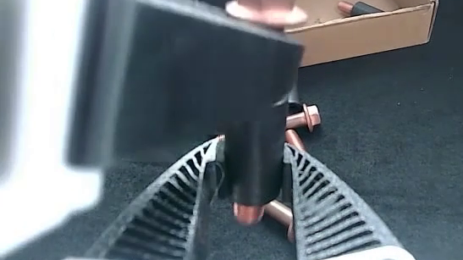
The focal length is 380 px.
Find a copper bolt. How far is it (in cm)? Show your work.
Location: (307, 118)
Opposite edges: (303, 125), (304, 104)
Apparent span = sqrt((304 - 303)^2 + (125 - 104)^2) = 21 px
Real span ≈ 1.5 cm
Distance = focal length * real span / apparent span = 380 * 1.5 / 21 = 27.1 cm
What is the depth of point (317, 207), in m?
0.098
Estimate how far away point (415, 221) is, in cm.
22.6
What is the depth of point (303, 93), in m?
0.322
